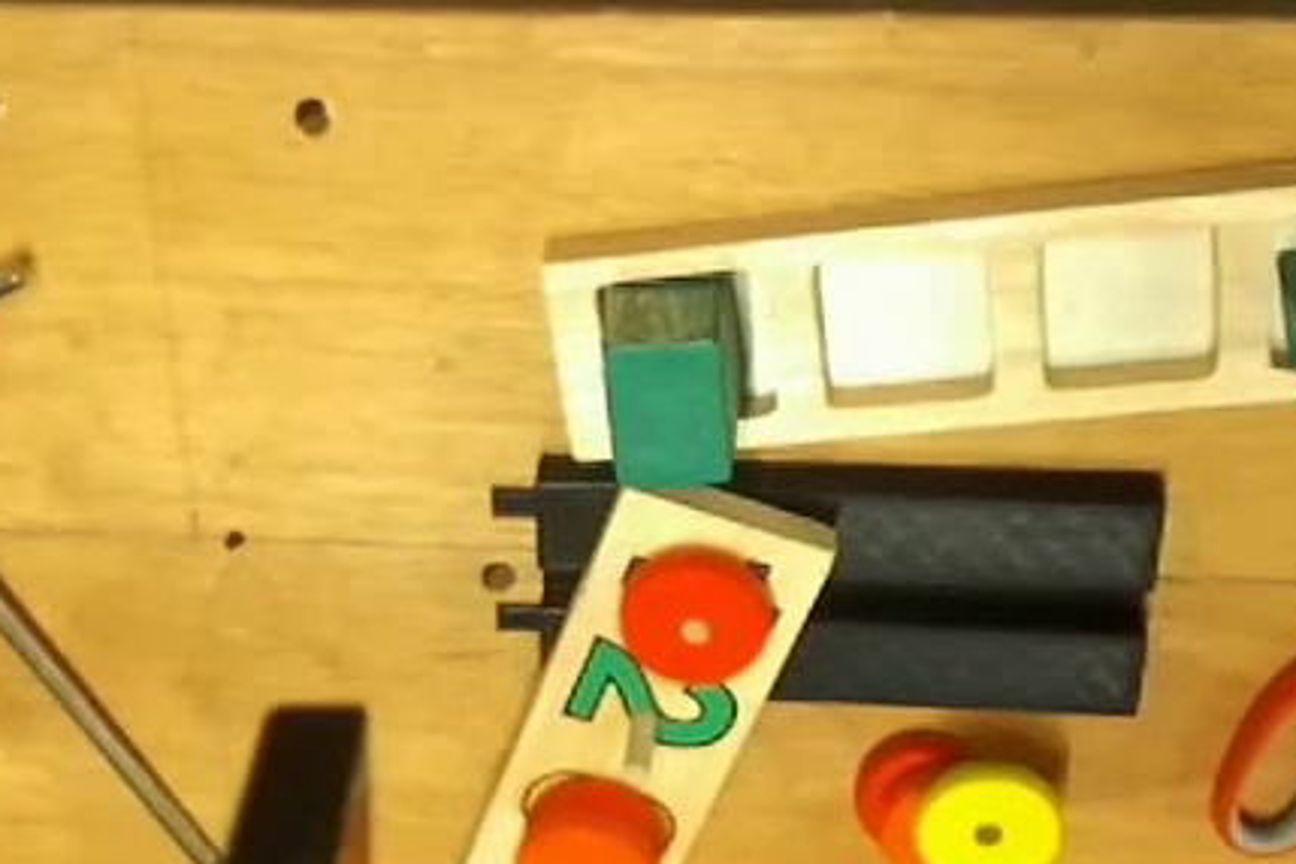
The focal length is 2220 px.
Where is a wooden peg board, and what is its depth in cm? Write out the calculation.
Location: (1034, 306)
Edges: (1024, 193), (1047, 418)
Size in pixels = √((1047 - 1024)² + (418 - 193)²) = 226 px
True size ≈ 5.5 cm
Depth = focal length × true size / size in pixels = 2220 × 5.5 / 226 = 54.0 cm
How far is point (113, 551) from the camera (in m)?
0.59
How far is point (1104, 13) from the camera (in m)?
0.49
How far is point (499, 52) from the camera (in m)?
0.51
